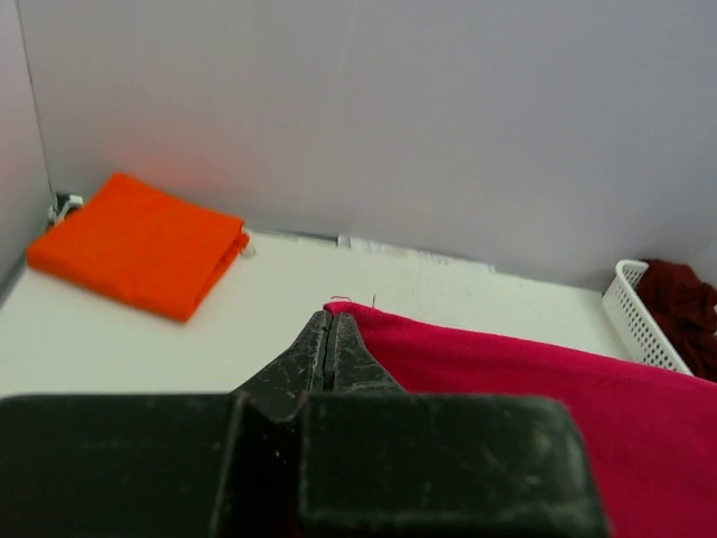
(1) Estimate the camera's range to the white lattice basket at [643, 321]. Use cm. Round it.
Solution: approx. 73 centimeters
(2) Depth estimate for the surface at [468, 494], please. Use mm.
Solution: approx. 30 millimeters
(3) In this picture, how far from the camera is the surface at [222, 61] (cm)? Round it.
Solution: approx. 57 centimeters
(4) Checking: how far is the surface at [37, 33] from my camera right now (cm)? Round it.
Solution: approx. 52 centimeters
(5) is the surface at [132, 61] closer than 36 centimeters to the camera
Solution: nope
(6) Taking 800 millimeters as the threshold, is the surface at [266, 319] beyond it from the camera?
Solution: nope
